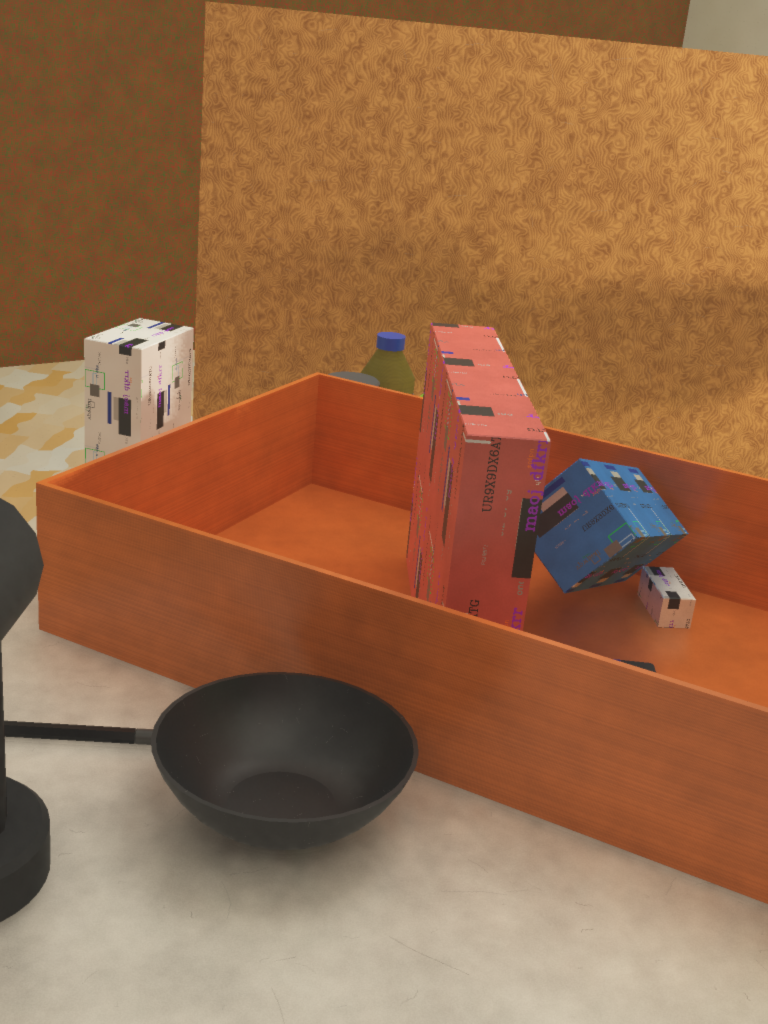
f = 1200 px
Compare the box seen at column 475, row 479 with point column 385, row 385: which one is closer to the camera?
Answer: The box seen at column 475, row 479 is in front.
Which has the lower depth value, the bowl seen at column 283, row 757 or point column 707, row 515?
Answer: The bowl seen at column 283, row 757 is in front.
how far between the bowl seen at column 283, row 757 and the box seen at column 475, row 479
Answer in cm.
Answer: I get 21.9 cm.
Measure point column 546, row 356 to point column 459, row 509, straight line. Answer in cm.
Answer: I'd say 78.0 cm.
